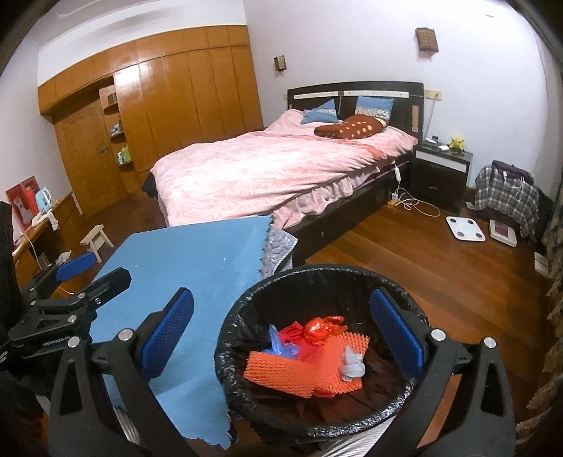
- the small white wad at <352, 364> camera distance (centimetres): 32.5
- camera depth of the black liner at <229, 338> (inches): 12.0
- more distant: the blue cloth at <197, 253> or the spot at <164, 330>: blue cloth at <197, 253>
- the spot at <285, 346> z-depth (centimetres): 35.9
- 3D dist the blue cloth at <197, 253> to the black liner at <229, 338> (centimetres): 31.8
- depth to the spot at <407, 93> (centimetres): 144.2
